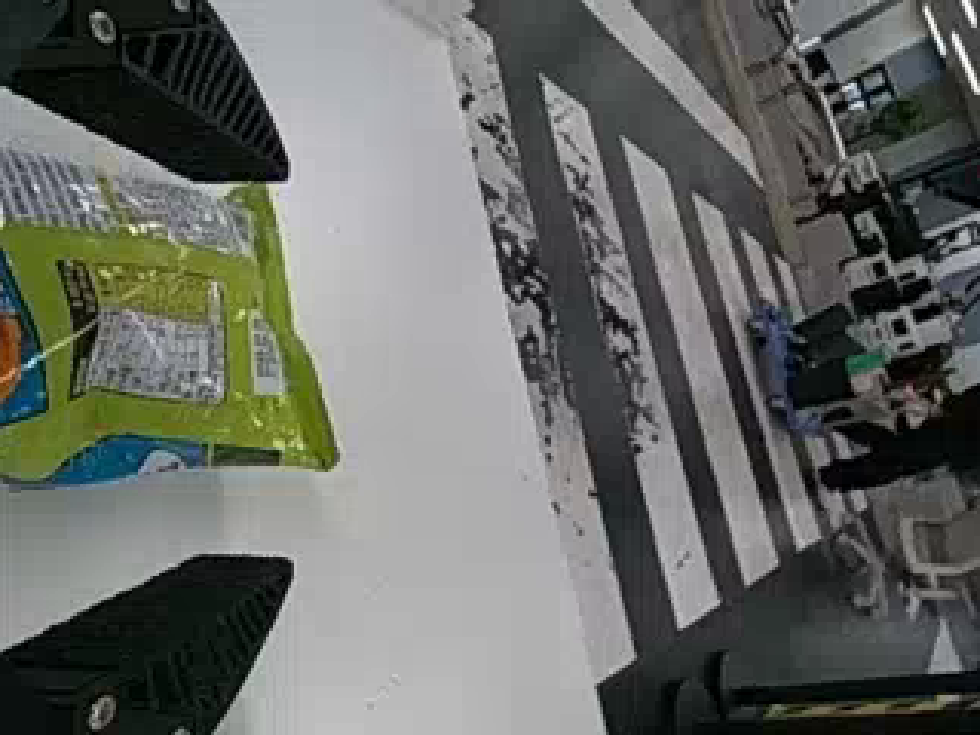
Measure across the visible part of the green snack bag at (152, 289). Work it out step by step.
Actual size ≈ 12.9 cm
Opposite edges: (149, 182), (158, 470)
Size in pixels = √((158 - 149)² + (470 - 182)²) = 288 px
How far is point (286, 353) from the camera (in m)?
0.336
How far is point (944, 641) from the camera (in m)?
6.766
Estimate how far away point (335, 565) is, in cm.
38.0
